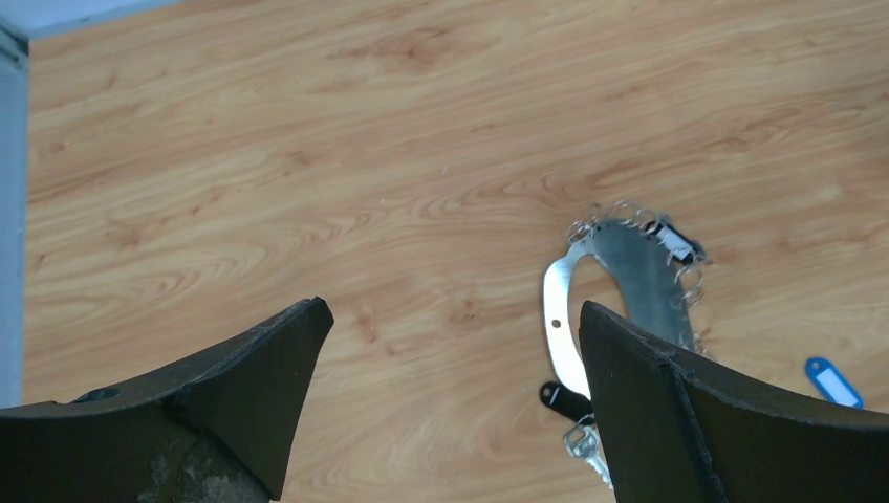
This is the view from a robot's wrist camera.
If the robot turns its camera a little to the right, does the silver key at pixel x=582, y=439 move toward the middle of the view? yes
The blue-tagged key at pixel x=822, y=372 never gets reached by a sideways scan starting at the image centre if the scan goes which way, left or right? left
From the camera's view, if a tape measure were pulled out from the blue-tagged key at pixel x=822, y=372 to reach the gripper, which way would it extend, right or left? left
Which way should a virtual pan shift the view, right or left, so that the silver key at pixel x=582, y=439 drifts toward the centre? right
